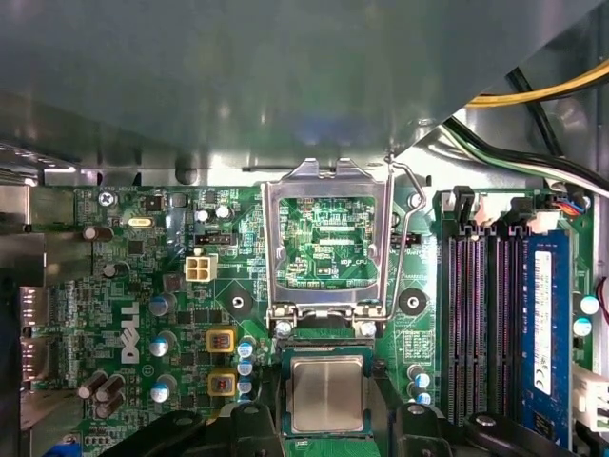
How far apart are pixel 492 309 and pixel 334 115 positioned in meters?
0.117

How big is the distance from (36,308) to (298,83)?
0.149m

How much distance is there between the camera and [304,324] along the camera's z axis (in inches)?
6.27

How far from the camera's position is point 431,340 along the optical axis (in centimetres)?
16.3

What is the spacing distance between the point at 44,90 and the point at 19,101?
0.036 ft

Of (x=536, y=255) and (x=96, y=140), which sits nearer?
(x=96, y=140)

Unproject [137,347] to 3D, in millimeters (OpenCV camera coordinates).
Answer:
(-72, 49, 161)

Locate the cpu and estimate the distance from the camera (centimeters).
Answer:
(327, 392), 15.3 centimeters

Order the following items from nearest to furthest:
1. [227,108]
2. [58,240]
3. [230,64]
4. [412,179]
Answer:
[230,64] < [227,108] < [58,240] < [412,179]

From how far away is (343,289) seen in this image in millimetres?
157

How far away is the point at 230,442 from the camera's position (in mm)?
94

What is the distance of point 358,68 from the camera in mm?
64

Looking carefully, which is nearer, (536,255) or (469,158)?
(536,255)

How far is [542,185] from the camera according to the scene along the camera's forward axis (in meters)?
0.168

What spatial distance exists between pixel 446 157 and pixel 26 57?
6.13 inches

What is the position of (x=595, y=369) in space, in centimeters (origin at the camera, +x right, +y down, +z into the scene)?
(13.1, 6.2, 16.9)

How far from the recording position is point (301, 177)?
0.137 metres

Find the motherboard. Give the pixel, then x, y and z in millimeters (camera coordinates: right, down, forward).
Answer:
(144, 286), at (-69, 23, 161)

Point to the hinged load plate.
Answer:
(329, 182)

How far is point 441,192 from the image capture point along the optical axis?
163 millimetres
